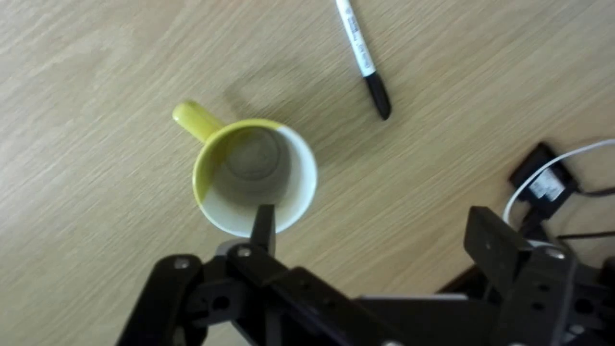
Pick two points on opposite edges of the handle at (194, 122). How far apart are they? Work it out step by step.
True size ≈ 2.3 cm
Edges: (187, 131), (205, 109)
Size in the image = sqrt((205 - 187)^2 + (131 - 109)^2) = 28 px
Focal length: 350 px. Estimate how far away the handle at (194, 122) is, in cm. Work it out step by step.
Distance = focal length * true size / size in the image = 350 * 2.3 / 28 = 28.7 cm
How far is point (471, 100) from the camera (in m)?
0.404
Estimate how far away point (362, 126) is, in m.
0.391
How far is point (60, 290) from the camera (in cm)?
39.7
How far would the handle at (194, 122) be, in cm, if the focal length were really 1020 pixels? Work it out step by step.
Distance = focal length * true size / size in the image = 1020 * 2.3 / 28 = 83.8 cm
